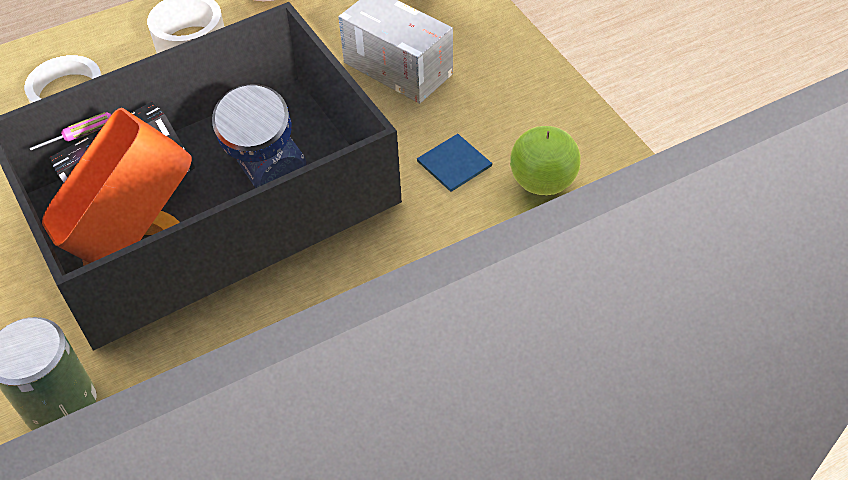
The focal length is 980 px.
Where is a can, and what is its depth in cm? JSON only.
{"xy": [252, 123], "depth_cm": 108.8}
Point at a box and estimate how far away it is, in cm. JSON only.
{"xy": [397, 46], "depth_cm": 120.7}
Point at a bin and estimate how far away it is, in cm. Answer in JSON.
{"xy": [120, 194], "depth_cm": 99.2}
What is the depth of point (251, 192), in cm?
101.3
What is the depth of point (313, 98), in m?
1.26
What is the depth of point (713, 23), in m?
2.72
